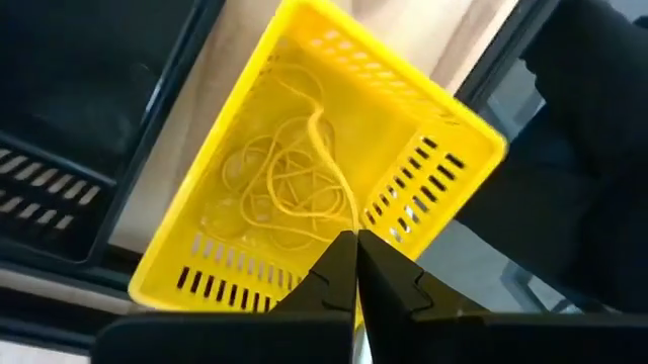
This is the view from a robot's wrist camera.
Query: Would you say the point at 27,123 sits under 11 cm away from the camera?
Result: No
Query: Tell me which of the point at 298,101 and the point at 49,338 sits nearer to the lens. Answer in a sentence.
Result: The point at 298,101 is nearer the lens.
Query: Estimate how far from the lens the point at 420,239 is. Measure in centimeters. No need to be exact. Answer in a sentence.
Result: The point at 420,239 sits about 16 cm away.
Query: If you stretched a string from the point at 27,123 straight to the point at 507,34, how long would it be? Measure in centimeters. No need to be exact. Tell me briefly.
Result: 26 cm
